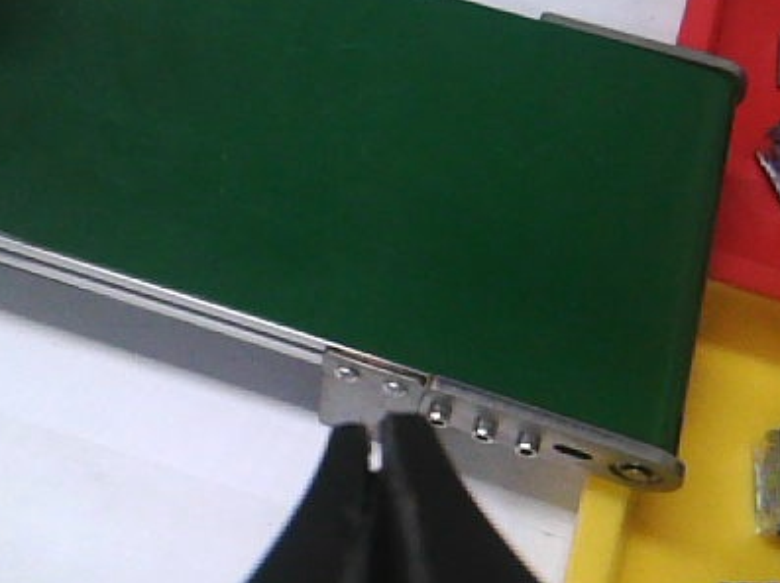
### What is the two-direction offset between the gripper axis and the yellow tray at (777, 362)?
0.151 metres right, 0.107 metres down

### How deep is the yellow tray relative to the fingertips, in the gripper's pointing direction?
0.236 metres

